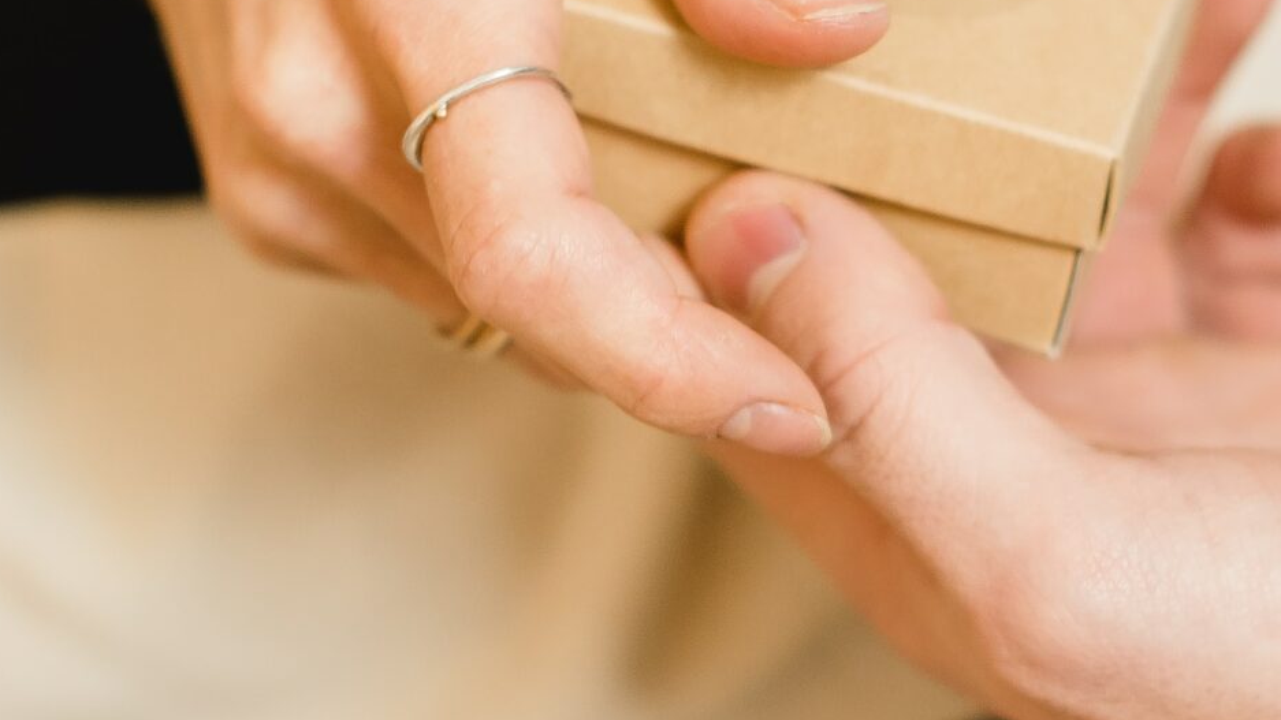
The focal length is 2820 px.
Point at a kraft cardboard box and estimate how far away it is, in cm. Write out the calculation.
Position in the image: (963, 43)
Edge pixels: (563, 49), (1185, 21)
Size in pixels = √((1185 - 563)² + (49 - 21)²) = 623 px
Actual size ≈ 7.4 cm
Depth = focal length × actual size / size in pixels = 2820 × 7.4 / 623 = 33.5 cm
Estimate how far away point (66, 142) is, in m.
0.46
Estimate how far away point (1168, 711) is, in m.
0.33
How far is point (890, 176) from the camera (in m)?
0.33
